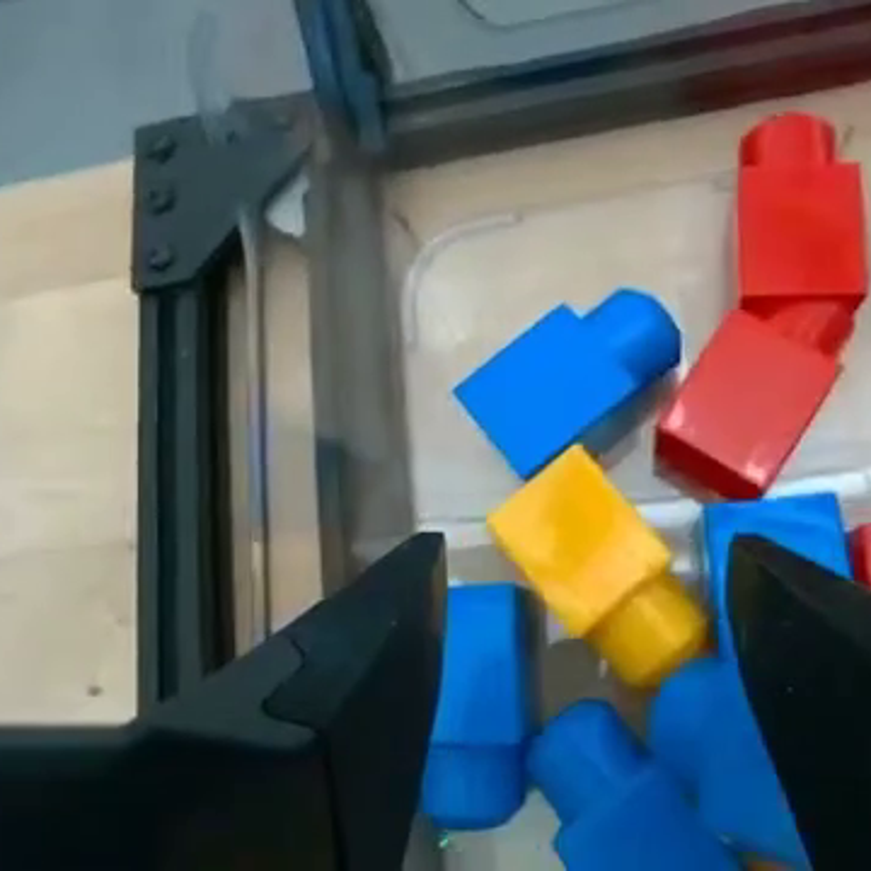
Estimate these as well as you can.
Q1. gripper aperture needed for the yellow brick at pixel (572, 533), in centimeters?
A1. The yellow brick at pixel (572, 533): about 2.9 centimeters.

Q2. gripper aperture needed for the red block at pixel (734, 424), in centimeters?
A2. The red block at pixel (734, 424): about 3.0 centimeters.

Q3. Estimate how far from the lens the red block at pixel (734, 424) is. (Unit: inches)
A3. Estimated at 7.4 inches.

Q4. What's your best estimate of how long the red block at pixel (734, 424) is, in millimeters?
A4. About 43 millimeters.

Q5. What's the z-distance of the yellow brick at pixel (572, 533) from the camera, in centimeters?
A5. That's 18.6 centimeters.

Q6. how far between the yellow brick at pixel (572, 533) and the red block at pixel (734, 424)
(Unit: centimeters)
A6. 4.7 centimeters or so.

